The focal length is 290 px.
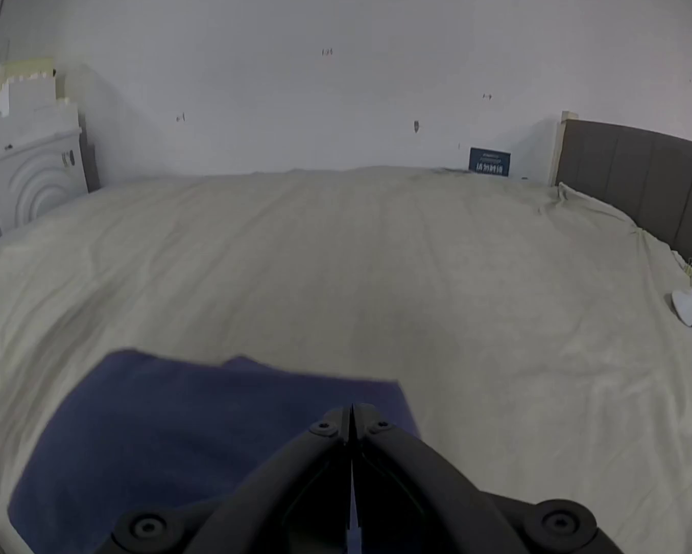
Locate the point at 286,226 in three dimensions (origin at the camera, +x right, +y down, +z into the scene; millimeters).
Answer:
(-99, -85, 474)

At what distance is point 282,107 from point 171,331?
1.020 m

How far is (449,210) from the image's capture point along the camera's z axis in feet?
1.816

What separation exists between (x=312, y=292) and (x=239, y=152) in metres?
1.015

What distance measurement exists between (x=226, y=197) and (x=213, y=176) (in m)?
0.463

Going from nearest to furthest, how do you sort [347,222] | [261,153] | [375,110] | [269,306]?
[269,306], [347,222], [375,110], [261,153]

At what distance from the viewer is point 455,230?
1.505 ft

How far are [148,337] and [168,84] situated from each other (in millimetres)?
1273

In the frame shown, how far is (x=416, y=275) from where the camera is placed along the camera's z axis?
340mm

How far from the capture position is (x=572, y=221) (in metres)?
0.526

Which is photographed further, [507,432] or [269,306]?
[269,306]

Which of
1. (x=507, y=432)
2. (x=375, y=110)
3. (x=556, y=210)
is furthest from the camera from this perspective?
(x=375, y=110)

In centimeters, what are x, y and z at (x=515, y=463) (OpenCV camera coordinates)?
(11.0, 12.3, 14.3)

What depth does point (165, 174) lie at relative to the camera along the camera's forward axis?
113.5 cm

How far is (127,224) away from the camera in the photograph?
0.517 metres

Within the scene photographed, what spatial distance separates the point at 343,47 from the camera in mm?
854

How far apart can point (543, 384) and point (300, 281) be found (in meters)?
0.268

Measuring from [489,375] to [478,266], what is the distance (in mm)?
189

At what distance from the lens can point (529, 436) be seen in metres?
0.158

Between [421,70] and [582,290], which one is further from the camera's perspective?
[421,70]

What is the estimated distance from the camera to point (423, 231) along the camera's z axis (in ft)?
1.493

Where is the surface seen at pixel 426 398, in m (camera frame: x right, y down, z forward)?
(0.058, 0.089, 0.196)

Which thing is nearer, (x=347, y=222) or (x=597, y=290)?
(x=597, y=290)
